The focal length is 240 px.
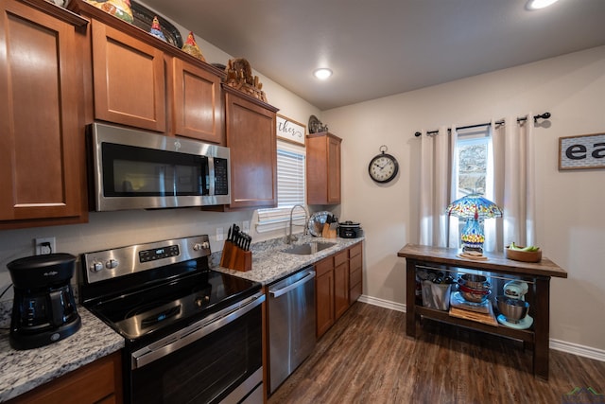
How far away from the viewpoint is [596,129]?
2170 mm

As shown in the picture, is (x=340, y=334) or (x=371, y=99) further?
(x=371, y=99)

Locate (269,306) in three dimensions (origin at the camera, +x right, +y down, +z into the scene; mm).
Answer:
(-230, 735, 1692)

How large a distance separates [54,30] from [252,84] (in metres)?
1.26

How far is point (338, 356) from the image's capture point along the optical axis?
2.25 meters

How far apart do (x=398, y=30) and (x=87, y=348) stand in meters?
2.66

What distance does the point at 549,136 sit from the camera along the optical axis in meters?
2.33

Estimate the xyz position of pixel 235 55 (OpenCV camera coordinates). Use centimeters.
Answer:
(-62, -137, 224)

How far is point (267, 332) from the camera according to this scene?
5.54 feet

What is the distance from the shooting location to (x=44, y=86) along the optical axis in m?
0.99

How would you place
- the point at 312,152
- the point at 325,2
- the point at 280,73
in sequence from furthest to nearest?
the point at 312,152 > the point at 280,73 > the point at 325,2

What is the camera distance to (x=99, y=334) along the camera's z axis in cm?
100

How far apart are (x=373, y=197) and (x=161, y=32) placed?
2.80 metres

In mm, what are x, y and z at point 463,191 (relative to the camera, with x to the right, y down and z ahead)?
(1860, -120, 2764)

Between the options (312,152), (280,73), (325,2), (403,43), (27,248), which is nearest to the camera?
(27,248)

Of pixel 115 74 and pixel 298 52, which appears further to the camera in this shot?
pixel 298 52

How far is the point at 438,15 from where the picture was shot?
68.4 inches

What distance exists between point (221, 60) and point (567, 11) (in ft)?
8.78

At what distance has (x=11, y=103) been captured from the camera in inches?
36.2

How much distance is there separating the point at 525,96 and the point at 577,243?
1.50m

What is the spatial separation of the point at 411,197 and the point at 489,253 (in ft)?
3.23

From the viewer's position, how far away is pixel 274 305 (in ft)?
5.68

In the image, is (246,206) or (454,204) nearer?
(246,206)
